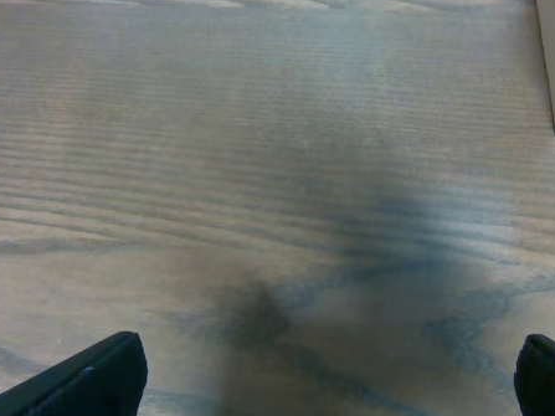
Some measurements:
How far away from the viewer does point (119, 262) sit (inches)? 8 inches
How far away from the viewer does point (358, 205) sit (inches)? 8 inches
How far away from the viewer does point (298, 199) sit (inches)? 8 inches
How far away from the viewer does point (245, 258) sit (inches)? 8 inches
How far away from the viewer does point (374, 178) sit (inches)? 8 inches
